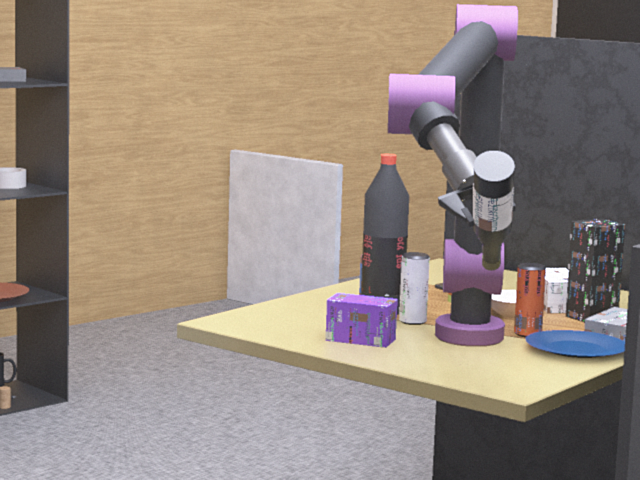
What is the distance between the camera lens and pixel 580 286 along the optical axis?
2972mm

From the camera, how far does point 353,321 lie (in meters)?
2.746

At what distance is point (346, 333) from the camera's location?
9.035 ft

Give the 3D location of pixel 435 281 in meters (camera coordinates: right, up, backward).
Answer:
(0.252, -0.090, -3.308)

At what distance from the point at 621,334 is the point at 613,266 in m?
0.197

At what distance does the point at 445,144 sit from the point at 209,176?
3417mm

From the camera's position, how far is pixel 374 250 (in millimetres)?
2957

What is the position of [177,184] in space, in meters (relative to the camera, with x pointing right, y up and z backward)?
(-0.531, 0.207, -5.658)

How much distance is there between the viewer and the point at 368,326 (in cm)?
273.8

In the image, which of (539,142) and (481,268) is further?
(539,142)

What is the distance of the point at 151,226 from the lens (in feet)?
18.384

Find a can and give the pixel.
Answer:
(414, 288)

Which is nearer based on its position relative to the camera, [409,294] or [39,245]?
[409,294]

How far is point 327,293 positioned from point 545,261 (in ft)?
1.863

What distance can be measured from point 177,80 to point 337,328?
2.972 metres

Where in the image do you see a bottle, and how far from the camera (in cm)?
(492, 204), 225.9 cm

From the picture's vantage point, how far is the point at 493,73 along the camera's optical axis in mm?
2698

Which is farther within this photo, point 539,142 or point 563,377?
point 539,142

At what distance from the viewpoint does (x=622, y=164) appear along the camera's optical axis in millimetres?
3282
